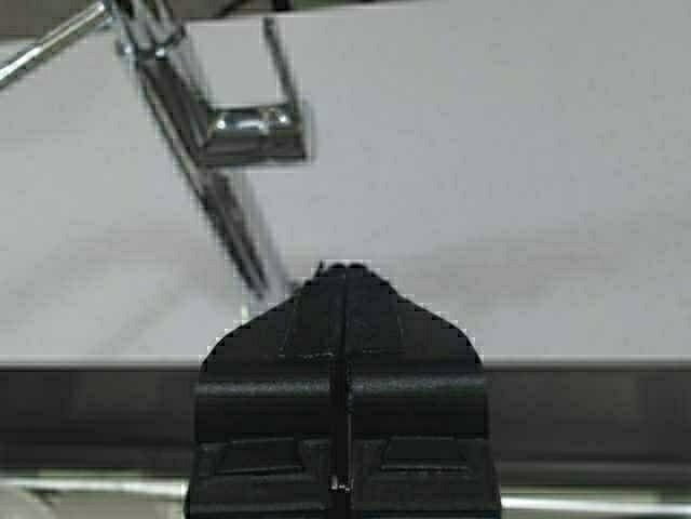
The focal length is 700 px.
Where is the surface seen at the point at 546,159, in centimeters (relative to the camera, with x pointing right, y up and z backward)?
(14.6, 7.1, -58.9)

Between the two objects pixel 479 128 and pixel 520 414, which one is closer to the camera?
pixel 520 414

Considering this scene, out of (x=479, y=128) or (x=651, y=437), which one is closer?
(x=651, y=437)

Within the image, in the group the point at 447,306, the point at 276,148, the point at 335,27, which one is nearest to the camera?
the point at 276,148

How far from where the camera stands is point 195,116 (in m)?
0.369

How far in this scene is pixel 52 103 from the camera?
0.766 metres

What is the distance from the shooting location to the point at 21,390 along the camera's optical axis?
1.767ft

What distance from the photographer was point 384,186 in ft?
1.963

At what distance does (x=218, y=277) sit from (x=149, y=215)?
0.111 metres

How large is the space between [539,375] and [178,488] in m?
0.251

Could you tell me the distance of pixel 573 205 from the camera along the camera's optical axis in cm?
55.2

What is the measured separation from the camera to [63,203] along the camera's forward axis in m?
0.653

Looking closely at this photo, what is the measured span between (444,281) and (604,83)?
0.263 m

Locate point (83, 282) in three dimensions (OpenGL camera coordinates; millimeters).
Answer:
(-246, -34, -583)

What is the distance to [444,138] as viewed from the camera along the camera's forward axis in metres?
0.625

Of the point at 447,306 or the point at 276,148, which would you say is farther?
the point at 447,306

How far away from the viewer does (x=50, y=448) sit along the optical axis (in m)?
0.532

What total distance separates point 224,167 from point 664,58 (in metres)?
0.459

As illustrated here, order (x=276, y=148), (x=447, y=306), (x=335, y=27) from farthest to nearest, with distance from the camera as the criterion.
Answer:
(x=335, y=27) > (x=447, y=306) > (x=276, y=148)

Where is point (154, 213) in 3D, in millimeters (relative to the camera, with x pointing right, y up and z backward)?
(-198, 26, -622)

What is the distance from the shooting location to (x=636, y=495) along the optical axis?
40.8 centimetres

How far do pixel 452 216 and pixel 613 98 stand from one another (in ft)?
0.643

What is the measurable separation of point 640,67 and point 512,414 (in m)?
0.363
